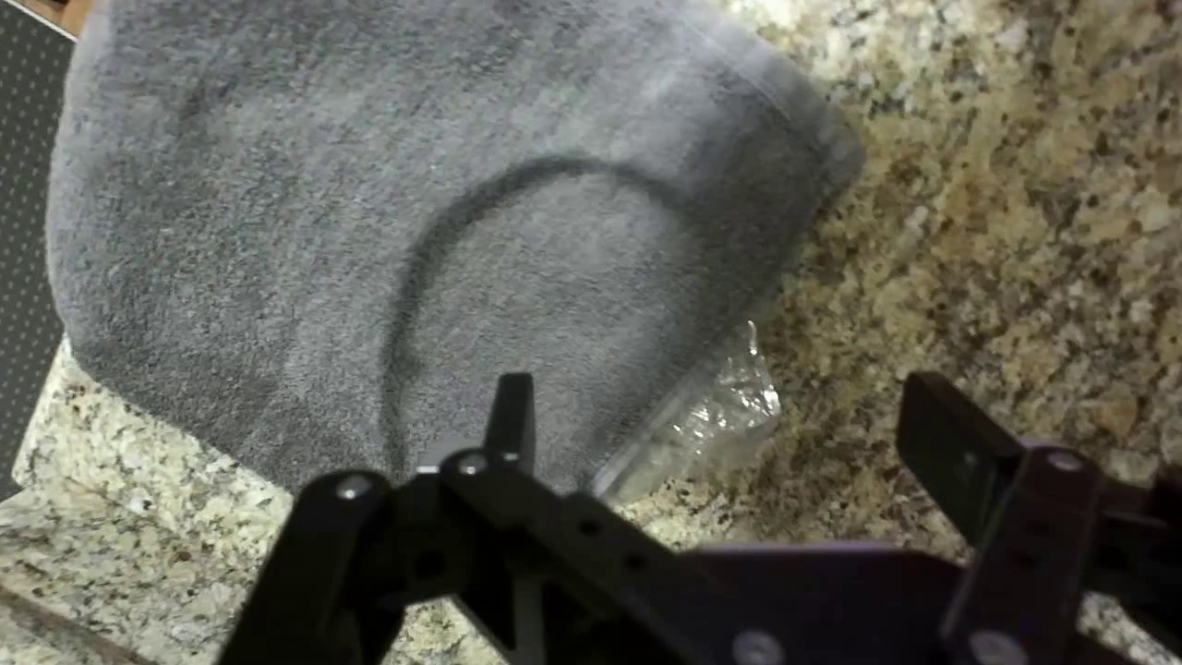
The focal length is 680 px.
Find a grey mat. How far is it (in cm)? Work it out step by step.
Position in the image: (278, 232)
Edges: (46, 251), (795, 251)
Size in the image = 795 − 46 = 749 px
Physical size ≈ 34.7 cm
Distance = focal length × physical size / size in the image = 680 × 34.7 / 749 = 31.5 cm
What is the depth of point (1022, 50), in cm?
29.2
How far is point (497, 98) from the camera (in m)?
0.29
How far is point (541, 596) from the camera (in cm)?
9.6
